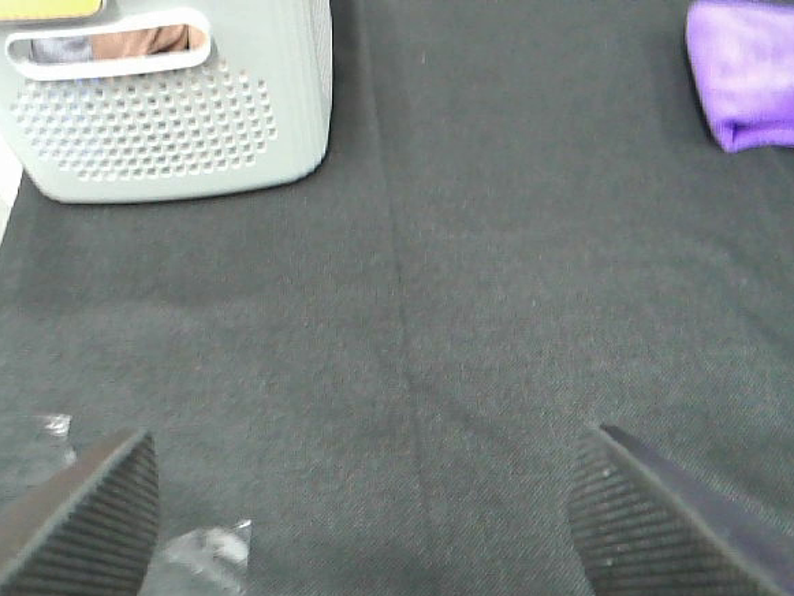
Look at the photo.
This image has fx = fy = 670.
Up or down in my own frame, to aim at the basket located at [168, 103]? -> up
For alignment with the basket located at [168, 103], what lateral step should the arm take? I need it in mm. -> left by 94
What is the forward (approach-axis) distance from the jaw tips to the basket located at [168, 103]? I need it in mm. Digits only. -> 254
